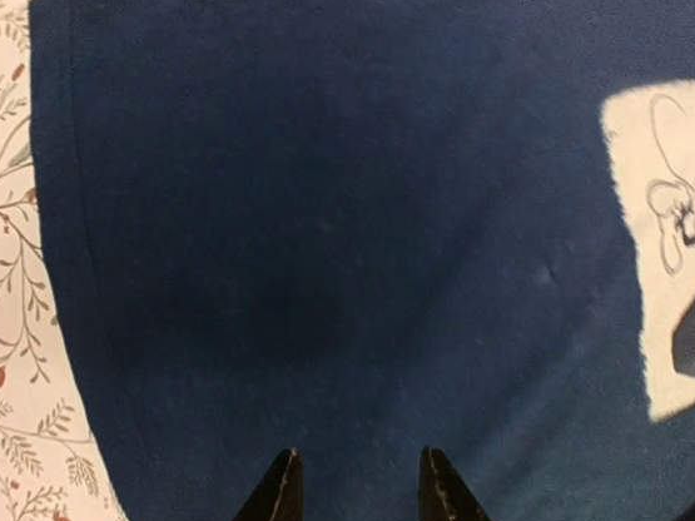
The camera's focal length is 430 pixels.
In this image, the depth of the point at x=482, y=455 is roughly 169mm.
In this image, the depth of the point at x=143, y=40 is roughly 161mm.
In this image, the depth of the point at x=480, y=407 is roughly 170mm.
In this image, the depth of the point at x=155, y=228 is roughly 162mm.
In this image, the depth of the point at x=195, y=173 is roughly 163mm.
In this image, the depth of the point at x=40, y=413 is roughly 158mm.
